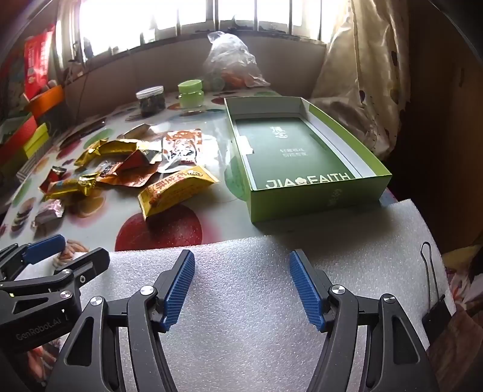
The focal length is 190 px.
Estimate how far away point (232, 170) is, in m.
0.200
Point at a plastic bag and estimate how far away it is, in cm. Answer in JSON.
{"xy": [230, 67], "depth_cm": 42.7}
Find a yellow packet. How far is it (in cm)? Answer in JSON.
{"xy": [178, 187], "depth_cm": 15.9}
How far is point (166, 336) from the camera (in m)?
0.088
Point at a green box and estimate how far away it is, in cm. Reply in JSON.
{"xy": [295, 162], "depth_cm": 20.5}
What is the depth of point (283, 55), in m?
0.526
